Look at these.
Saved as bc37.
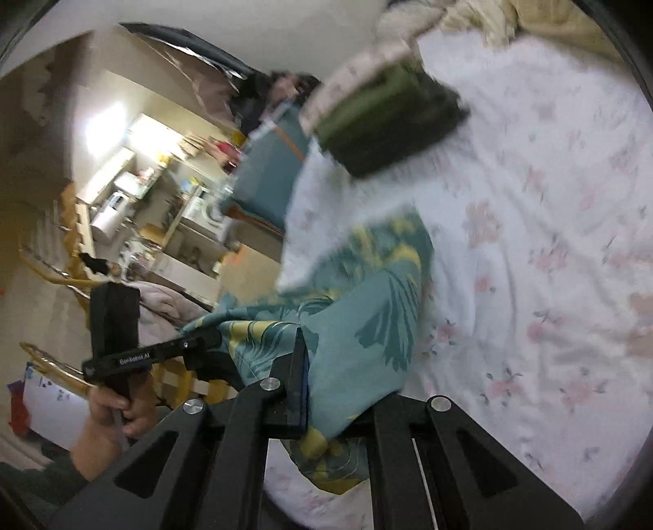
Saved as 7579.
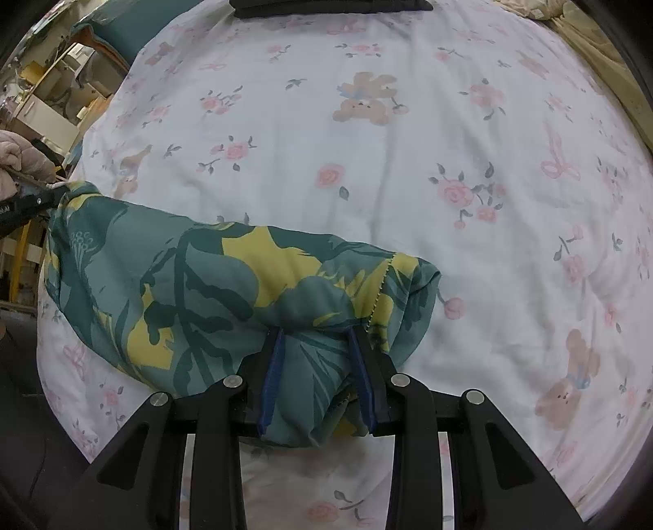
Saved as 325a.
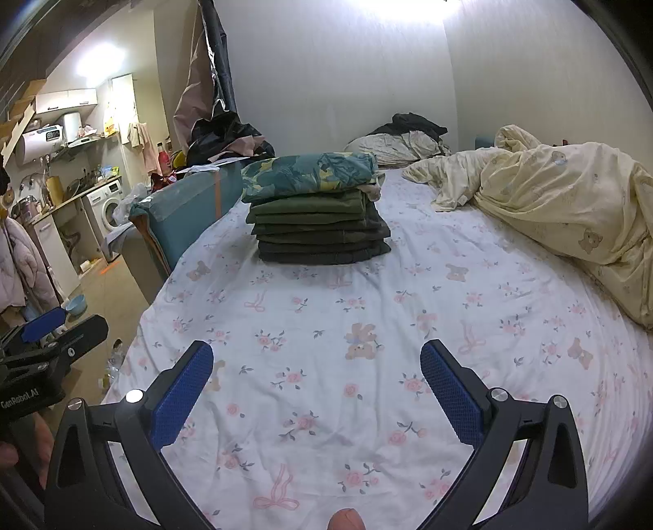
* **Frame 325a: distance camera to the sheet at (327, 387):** 31 cm
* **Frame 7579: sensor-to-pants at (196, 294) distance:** 11 cm
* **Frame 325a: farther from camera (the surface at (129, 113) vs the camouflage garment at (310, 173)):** the surface at (129, 113)
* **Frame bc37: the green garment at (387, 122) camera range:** 41 cm
